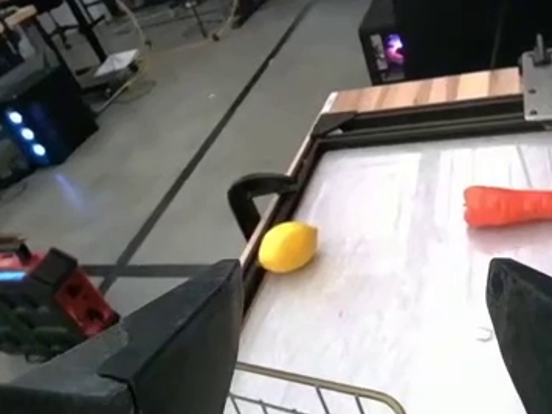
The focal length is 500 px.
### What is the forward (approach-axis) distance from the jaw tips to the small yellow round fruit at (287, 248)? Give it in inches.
15.3 in.

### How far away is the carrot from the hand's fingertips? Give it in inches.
16.8 in.

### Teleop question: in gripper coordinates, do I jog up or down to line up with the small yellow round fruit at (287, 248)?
Down.

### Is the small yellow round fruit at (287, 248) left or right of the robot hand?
Left.

